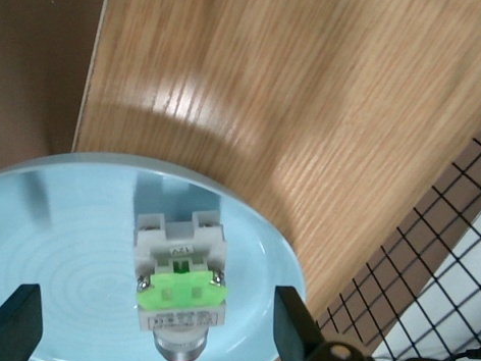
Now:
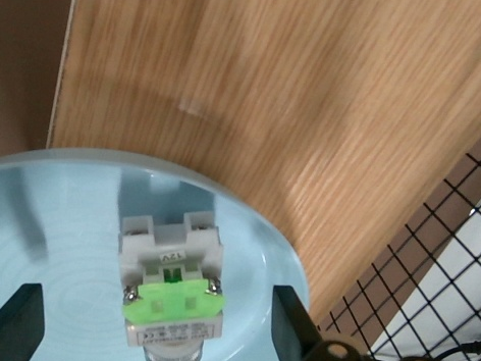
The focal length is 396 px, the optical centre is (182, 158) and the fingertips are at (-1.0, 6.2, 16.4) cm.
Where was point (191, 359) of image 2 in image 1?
[196, 345]
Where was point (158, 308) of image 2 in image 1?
[168, 296]
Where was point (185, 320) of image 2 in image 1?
[192, 308]
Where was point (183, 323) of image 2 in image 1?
[190, 311]
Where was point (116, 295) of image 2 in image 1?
[130, 285]
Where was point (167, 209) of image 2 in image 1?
[178, 208]
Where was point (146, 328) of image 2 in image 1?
[156, 314]
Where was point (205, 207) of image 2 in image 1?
[211, 207]
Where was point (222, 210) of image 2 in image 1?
[227, 210]
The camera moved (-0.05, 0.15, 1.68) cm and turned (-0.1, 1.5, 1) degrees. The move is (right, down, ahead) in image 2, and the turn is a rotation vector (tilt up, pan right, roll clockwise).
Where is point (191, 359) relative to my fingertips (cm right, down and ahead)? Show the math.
In image 1: (196, 345)
Lens distortion: small
Without the rotation = (196, 345) rotated by (0.1, -1.5, -1) degrees = (189, 344)
Parallax in y = 344 - 359 = -15 px
Pixels from centre = 344 - 158 = 186 px
Depth = (focal length * move down - pixels from centre * move ahead) / parallax = (396 * 0.15 - 186 * 1.68) / (-15) = (59.4 - 312.48) / (-15) = -253.08 / (-15) = 16.9 cm
Right of the camera = (x - centre x) * depth / focal length = (191 - 182) * 16.9 / 396 = 0.4 cm
Down from the camera = (y - centre y) * depth / focal length = (359 - 158) * 16.9 / 396 = 8.6 cm
From the fingertips = (right, down, depth) - fingertips = (0.4, 8.6, 16.9) - (-1.0, 6.2, 16.4) = (1.4, 2.4, 0.5) cm
Between the fingers? no
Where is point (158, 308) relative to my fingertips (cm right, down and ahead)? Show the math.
In image 1: (168, 296)
Lens distortion: small
Without the rotation = (168, 296) rotated by (0.1, -1.5, -1) degrees = (160, 296)
Parallax in y = 296 - 308 = -12 px
Pixels from centre = 296 - 158 = 138 px
Depth = (focal length * move down - pixels from centre * move ahead) / parallax = (396 * 0.15 - 138 * 1.68) / (-12) = (59.4 - 231.84) / (-12) = -172.44 / (-12) = 14.4 cm
Right of the camera = (x - centre x) * depth / focal length = (158 - 182) * 14.4 / 396 = -0.9 cm
Down from the camera = (y - centre y) * depth / focal length = (308 - 158) * 14.4 / 396 = 5.5 cm
From the fingertips = (right, down, depth) - fingertips = (-0.9, 5.5, 14.4) - (-1.0, 6.2, 16.4) = (0.1, -0.7, -2.0) cm
Between the fingers? yes
